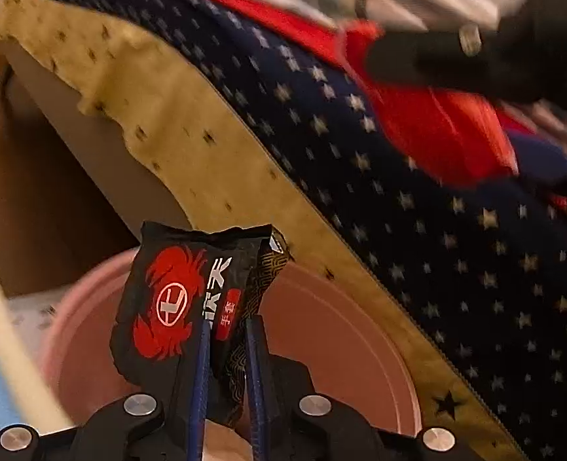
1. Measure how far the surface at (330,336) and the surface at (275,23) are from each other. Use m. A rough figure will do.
Around 0.28 metres.
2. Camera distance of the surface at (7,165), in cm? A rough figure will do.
Close to 76 centimetres.
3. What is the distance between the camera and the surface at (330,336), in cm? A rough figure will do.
33 centimetres, roughly.
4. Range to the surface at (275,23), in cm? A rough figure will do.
It's 34 centimetres away.
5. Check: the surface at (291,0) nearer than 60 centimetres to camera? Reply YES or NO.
YES
